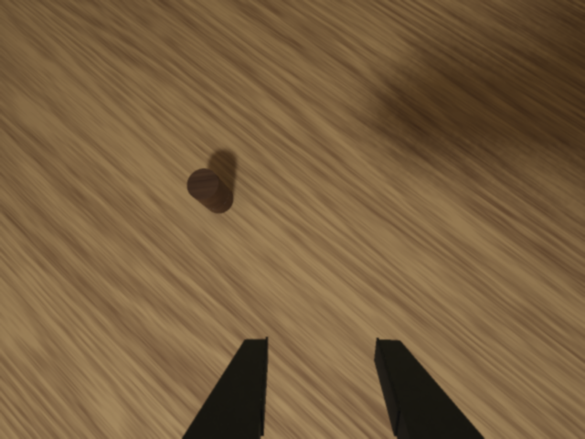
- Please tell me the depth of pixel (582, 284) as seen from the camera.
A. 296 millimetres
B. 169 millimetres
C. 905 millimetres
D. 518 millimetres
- A.
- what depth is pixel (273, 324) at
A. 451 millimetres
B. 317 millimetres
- B.
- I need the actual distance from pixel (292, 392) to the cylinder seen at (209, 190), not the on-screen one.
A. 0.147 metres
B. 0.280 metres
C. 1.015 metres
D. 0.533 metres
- A.
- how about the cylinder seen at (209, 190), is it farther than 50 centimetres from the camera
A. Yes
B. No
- B.
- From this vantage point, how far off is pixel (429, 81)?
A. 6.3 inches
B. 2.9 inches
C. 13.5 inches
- C.
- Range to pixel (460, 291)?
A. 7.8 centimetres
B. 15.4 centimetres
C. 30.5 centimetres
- C.
